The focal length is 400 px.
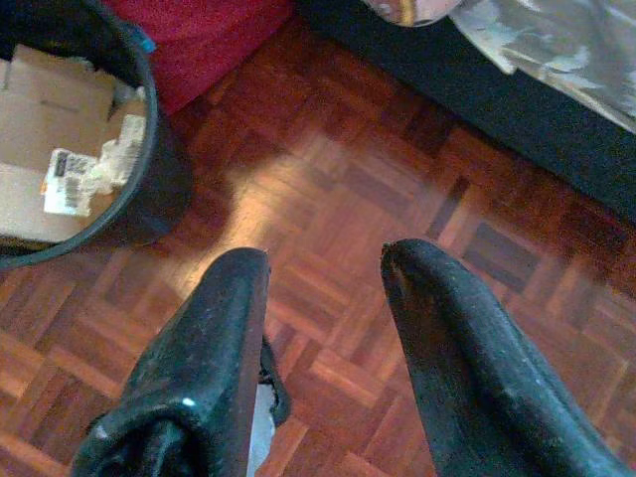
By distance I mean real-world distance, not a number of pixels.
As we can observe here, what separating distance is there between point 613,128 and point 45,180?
0.785 m

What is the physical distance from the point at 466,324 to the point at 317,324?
0.661 metres

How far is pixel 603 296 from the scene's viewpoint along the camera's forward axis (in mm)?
736

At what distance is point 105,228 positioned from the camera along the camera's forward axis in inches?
16.38

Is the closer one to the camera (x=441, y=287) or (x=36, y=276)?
(x=441, y=287)

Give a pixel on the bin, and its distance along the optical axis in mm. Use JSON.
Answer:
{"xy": [90, 168], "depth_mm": 537}

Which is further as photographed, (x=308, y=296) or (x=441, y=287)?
(x=308, y=296)

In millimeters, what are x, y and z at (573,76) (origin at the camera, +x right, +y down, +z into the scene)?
(329, -203, 505)

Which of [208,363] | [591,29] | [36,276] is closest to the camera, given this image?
[208,363]

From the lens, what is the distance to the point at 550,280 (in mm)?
731

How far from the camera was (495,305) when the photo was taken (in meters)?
0.067

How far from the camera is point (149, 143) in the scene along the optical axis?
41.2 centimetres

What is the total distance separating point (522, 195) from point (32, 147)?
773 millimetres

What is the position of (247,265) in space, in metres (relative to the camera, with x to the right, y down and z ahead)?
(-0.013, 0.006, 0.081)

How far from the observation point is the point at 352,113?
0.711 metres

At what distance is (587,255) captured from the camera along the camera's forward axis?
2.382ft

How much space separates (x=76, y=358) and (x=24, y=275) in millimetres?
166

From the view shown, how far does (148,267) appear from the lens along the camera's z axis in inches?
27.31
